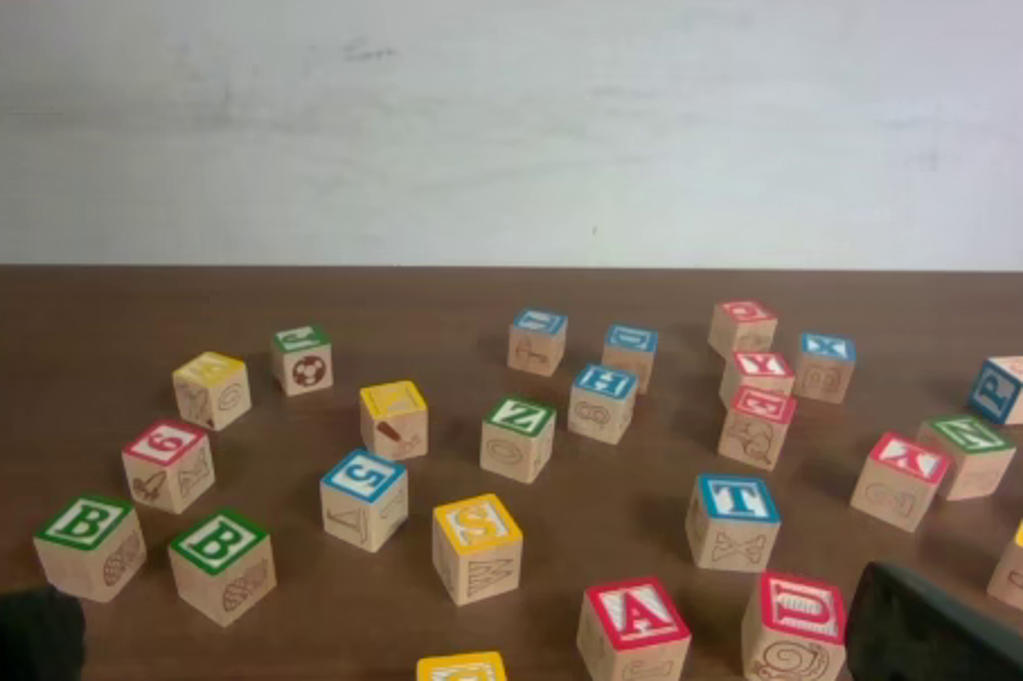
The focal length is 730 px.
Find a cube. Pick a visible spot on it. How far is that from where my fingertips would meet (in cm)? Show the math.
Where the fingertips would meet: at (436, 621), depth ≈ 9.5 cm
Cube: at (634, 639), depth ≈ 25.9 cm
Forward = object depth − fingertip depth = 25.9 − 9.5 = 16.4 cm
Right of the fingertips ≈ 6.9 cm
Down from the fingertips ≈ 6.5 cm
Total distance = √(forward² + right² + down²) = √(16.4² + 6.9² + 6.5²) = 18.9 cm
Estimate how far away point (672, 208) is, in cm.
60.1
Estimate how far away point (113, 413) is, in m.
0.428
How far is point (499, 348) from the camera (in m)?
0.501
